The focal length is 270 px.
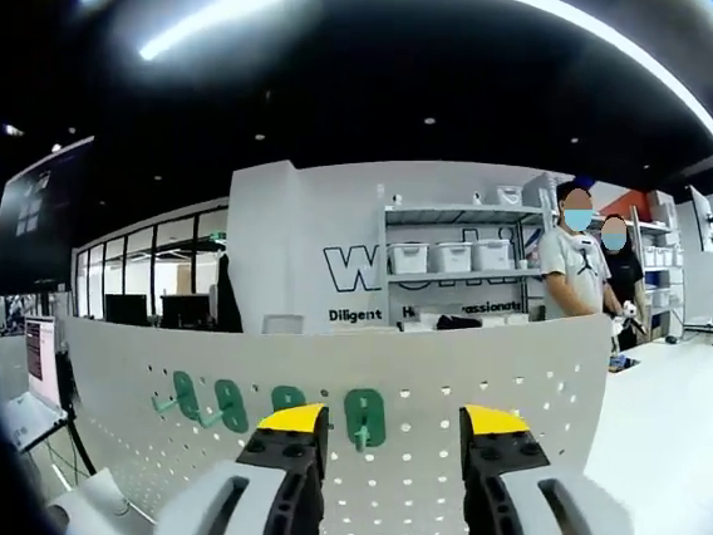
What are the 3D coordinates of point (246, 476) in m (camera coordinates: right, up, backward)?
(-0.032, -0.054, -0.050)

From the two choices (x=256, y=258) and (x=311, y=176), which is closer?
(x=256, y=258)

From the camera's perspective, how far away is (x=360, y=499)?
0.479 ft

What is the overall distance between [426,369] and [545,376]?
87 mm

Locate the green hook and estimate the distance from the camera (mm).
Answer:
(365, 417), 151 mm

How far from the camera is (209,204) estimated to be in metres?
3.471

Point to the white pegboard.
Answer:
(500,389)

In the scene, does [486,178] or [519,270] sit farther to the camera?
[486,178]

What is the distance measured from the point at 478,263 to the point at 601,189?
8.553 ft

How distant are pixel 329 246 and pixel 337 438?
2547mm

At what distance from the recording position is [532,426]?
0.133 metres

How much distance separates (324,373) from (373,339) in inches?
1.52

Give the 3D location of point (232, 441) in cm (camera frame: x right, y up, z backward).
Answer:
(-10.5, -13.6, -16.3)

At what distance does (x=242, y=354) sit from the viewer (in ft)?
0.541

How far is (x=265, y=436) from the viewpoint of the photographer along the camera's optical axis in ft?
0.249

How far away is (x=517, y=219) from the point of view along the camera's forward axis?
232.4 cm

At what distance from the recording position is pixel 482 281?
8.084 feet

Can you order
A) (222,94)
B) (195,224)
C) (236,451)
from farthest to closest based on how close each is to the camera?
(195,224) → (222,94) → (236,451)

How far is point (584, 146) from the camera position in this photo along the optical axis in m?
2.028
